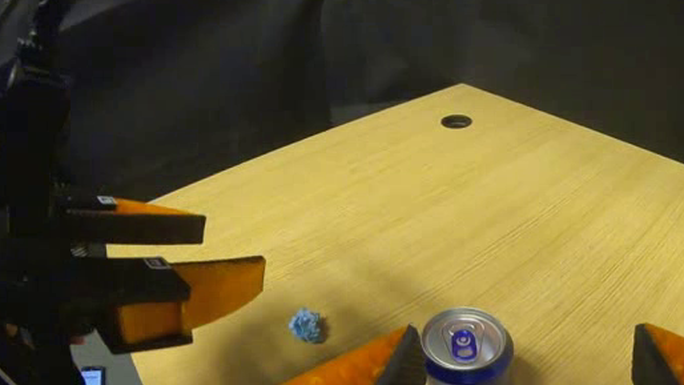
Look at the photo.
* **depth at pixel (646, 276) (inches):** 12.8
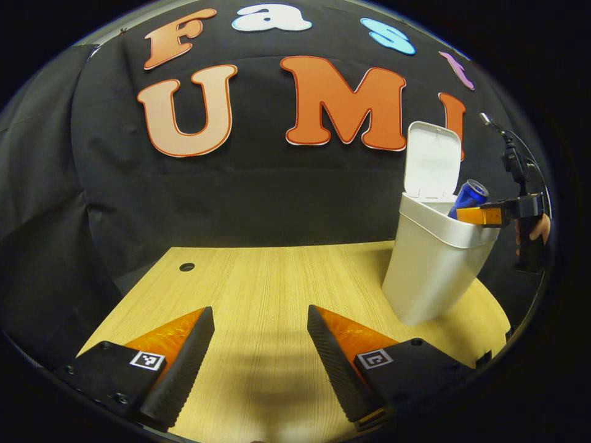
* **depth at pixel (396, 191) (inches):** 23.2
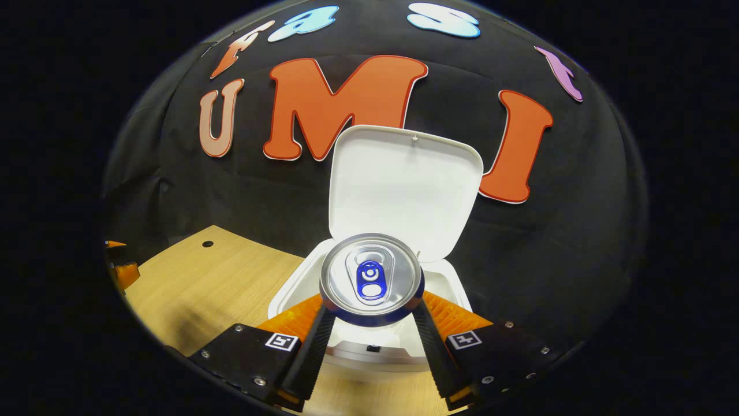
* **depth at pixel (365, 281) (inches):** 3.7
